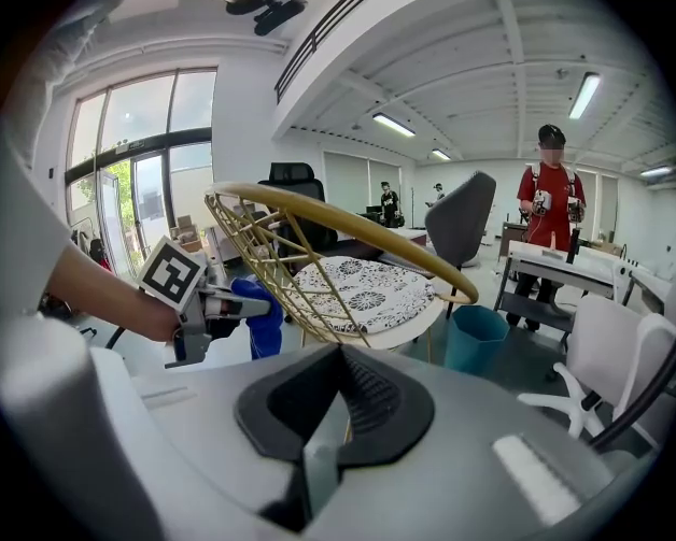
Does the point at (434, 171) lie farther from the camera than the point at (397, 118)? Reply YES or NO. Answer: YES.
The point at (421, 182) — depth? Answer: 16.3 ft.
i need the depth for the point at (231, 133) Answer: 7.1 ft.
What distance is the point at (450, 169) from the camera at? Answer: 13.5 ft.
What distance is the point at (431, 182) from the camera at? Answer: 15.5 ft.
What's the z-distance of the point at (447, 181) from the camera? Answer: 14.2 ft.
